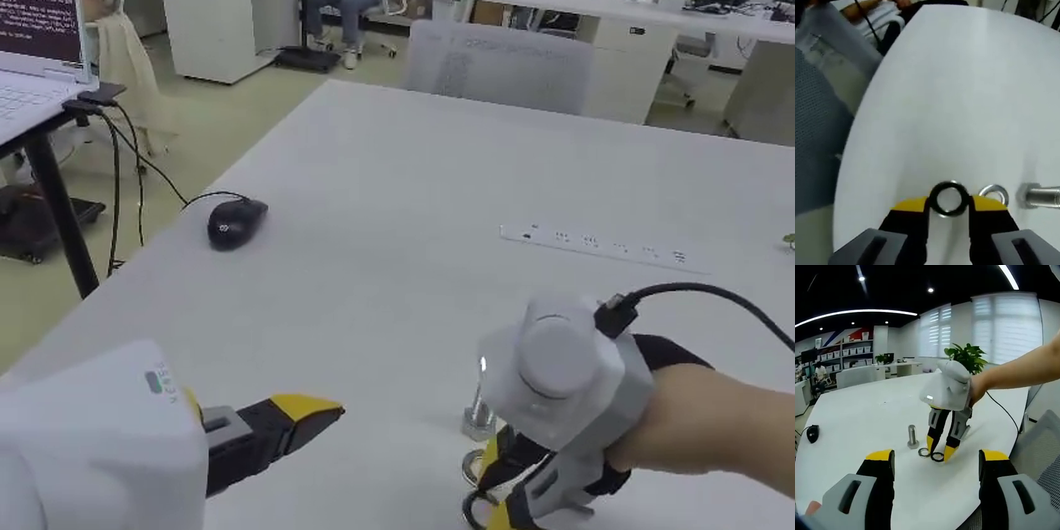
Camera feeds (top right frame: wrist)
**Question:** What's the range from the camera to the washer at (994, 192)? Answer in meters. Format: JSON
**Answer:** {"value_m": 0.135}

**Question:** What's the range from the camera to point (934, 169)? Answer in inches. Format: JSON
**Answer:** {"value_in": 6.0}

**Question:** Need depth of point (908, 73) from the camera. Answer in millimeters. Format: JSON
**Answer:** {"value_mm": 204}

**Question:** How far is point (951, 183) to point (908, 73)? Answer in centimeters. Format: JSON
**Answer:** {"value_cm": 15.9}

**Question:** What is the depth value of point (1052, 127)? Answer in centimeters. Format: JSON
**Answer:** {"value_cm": 14.5}

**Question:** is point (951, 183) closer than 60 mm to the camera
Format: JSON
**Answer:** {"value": false}

